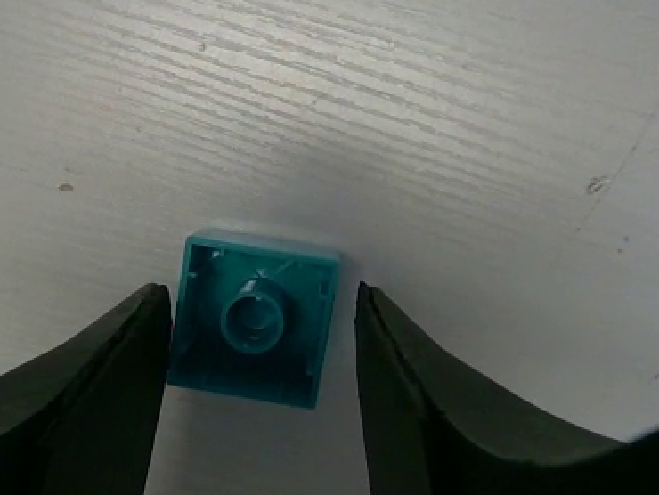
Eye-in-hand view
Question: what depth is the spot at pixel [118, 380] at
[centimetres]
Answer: 10.4

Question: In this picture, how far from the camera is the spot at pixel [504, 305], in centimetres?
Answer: 16.6

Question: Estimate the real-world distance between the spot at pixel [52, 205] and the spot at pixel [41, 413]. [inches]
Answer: 3.7

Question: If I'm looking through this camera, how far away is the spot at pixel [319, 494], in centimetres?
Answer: 17.1

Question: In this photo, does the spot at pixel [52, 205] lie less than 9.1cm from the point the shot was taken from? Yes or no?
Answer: No.

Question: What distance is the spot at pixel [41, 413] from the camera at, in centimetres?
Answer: 7.9

